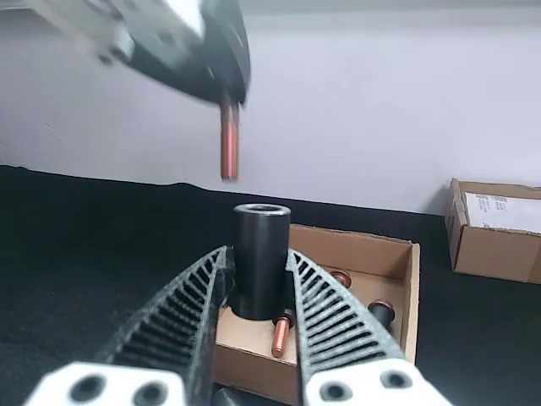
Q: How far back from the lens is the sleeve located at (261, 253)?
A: 0.121 m.
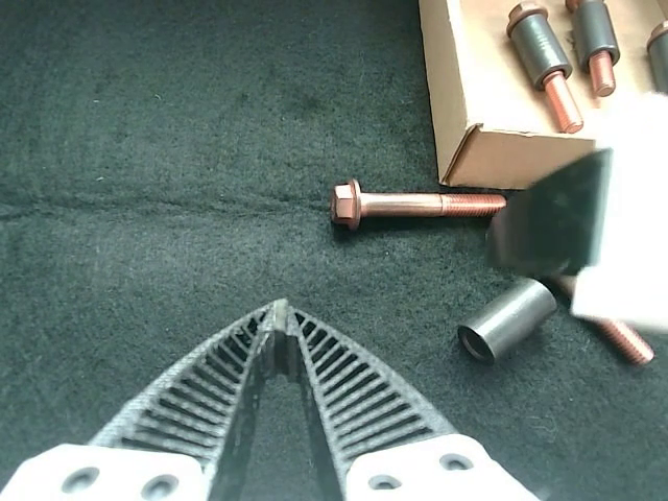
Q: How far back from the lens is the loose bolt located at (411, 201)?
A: 0.187 m.
